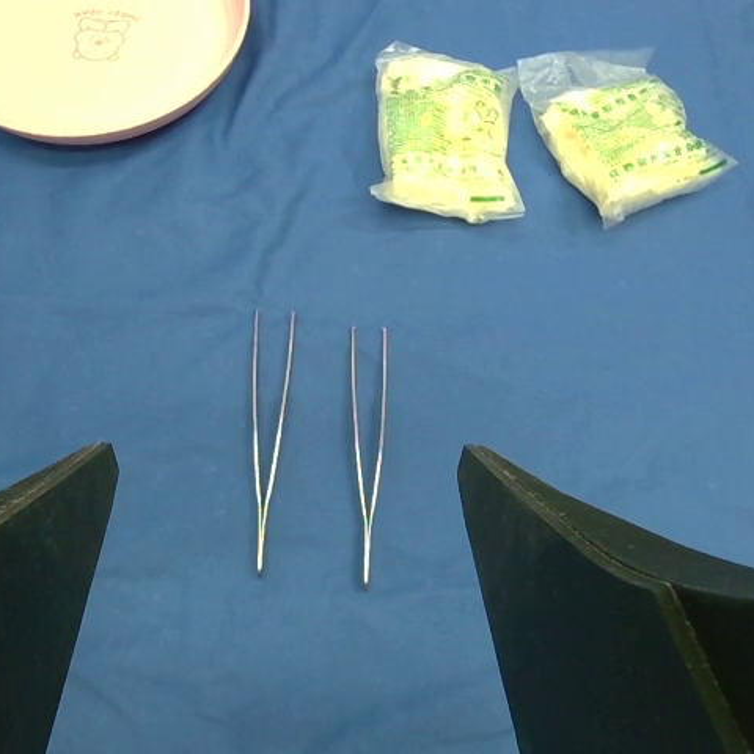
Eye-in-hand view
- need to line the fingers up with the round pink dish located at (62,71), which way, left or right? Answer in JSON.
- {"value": "left"}
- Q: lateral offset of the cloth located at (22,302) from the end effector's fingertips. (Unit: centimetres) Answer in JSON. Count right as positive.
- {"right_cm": -15.4}
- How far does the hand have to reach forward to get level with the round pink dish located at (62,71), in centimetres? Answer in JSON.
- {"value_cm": 33.2}
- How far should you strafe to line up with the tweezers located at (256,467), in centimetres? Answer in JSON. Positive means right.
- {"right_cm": -2.1}
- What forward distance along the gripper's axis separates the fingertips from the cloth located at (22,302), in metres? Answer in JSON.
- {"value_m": 0.172}
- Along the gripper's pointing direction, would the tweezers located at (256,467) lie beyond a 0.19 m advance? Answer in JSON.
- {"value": false}
